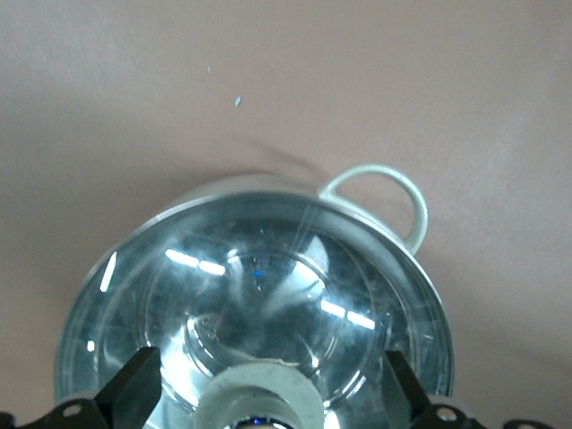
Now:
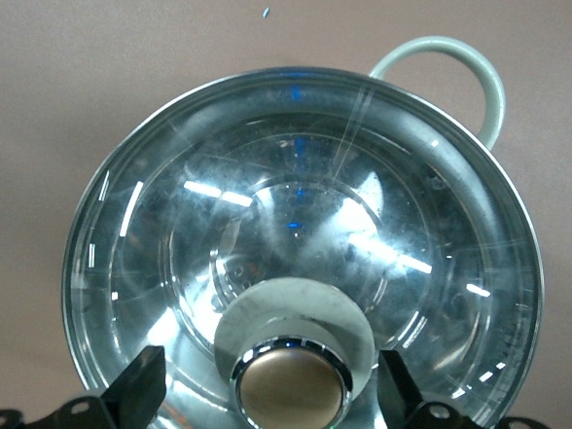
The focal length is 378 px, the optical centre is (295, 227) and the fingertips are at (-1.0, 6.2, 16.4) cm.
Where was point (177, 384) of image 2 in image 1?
out of view
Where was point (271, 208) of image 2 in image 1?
[240, 276]
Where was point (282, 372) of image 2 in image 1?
out of view
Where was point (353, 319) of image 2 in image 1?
[308, 393]
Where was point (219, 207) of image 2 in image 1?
[195, 275]
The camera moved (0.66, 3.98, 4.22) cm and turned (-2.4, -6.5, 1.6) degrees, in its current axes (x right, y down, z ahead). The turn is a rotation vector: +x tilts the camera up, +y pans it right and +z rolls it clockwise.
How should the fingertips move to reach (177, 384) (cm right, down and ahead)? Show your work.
Match in image 1: out of view, so can't triangulate
Depth ≈ 20.9 cm
Right of the camera = (x - centre x) · depth / focal length = (177 - 295) · 20.9 / 378 = -6.5 cm
Down from the camera = (y - centre y) · depth / focal length = (384 - 227) · 20.9 / 378 = 8.7 cm
From the fingertips = (right, down, depth) - fingertips = (-6.5, 8.7, 20.9) - (-1.0, 6.2, 16.4) = (-5.5, 2.5, 4.5) cm
Is that point where the fingertips would close? no
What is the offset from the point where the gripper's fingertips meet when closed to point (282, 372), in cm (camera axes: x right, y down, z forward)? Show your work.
Match in image 1: out of view, so can't triangulate
Depth ≈ 12.9 cm
Right of the camera = (x - centre x) · depth / focal length = (282 - 295) · 12.9 / 378 = -0.4 cm
Down from the camera = (y - centre y) · depth / focal length = (372 - 227) · 12.9 / 378 = 4.9 cm
From the fingertips = (right, down, depth) - fingertips = (-0.4, 4.9, 12.9) - (-1.0, 6.2, 16.4) = (0.6, -1.3, -3.5) cm
Is that point where the fingertips would close? maybe
